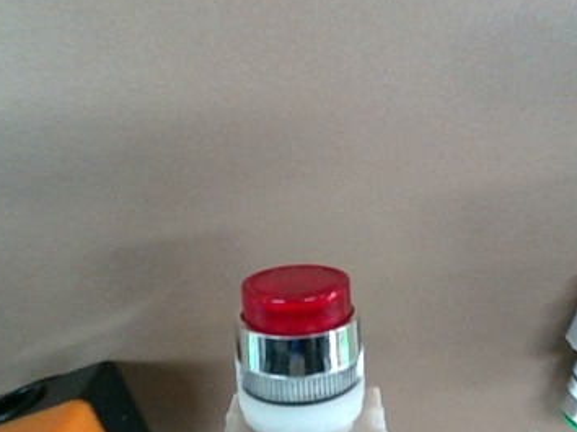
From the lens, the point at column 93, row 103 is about 23.3 centimetres away.
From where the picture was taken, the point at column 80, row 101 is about 23.3 centimetres away.
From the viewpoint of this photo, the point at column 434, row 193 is 23.6 centimetres away.
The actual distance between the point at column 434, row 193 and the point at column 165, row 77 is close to 10.6 centimetres.
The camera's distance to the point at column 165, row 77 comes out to 23.0 centimetres.
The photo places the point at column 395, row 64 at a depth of 22.5 centimetres.
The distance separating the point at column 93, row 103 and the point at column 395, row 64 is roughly 10.8 centimetres.
